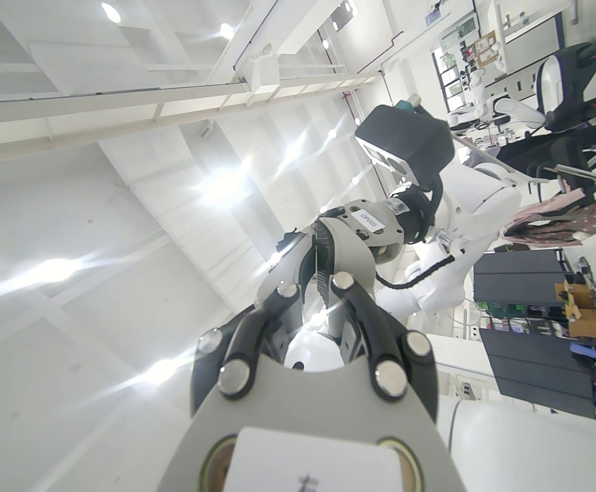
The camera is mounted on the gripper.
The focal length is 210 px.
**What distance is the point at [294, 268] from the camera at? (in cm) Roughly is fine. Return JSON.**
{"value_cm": 10}

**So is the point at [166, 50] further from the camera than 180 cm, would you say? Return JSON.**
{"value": true}

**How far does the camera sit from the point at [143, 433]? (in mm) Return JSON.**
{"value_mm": 3515}

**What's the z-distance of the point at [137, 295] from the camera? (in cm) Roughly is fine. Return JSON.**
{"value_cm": 386}

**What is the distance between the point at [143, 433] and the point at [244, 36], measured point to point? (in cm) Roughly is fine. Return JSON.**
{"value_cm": 735}

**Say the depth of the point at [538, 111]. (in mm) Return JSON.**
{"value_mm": 2002}

